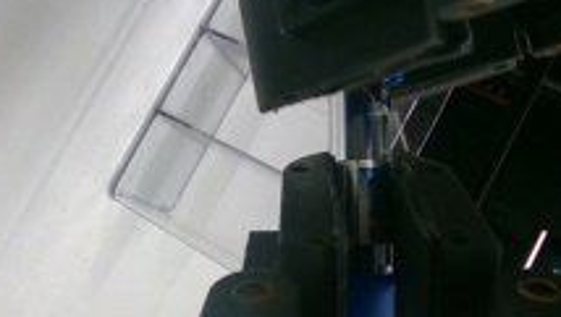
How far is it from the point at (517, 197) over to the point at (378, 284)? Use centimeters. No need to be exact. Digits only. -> 327
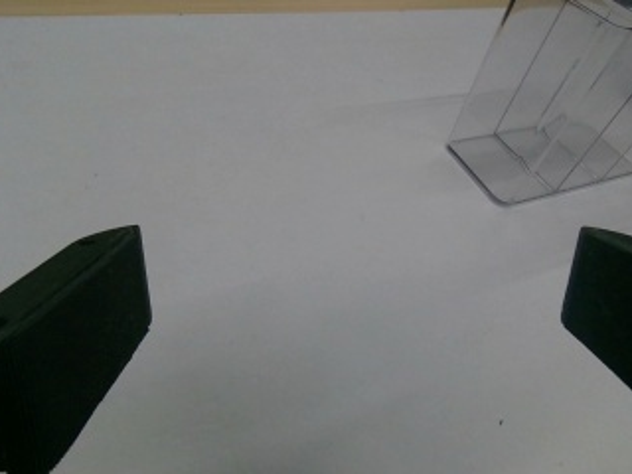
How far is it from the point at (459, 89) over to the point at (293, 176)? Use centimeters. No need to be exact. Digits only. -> 17
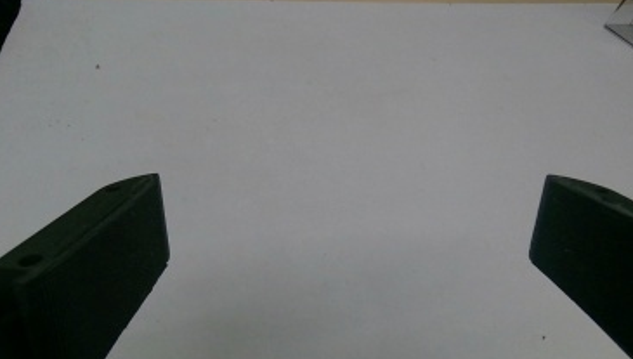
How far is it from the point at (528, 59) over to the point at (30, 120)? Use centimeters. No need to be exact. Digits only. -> 40
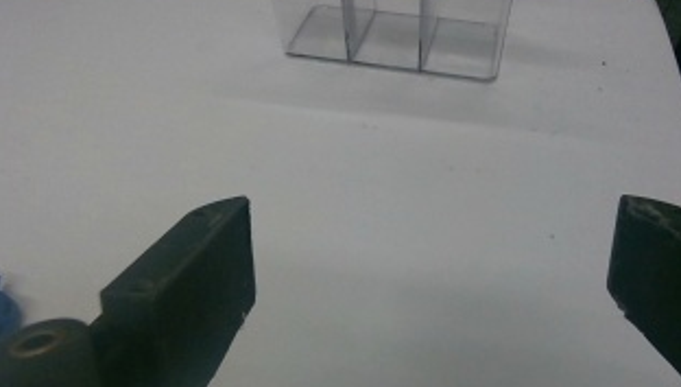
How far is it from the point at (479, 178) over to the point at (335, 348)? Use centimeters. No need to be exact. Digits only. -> 10
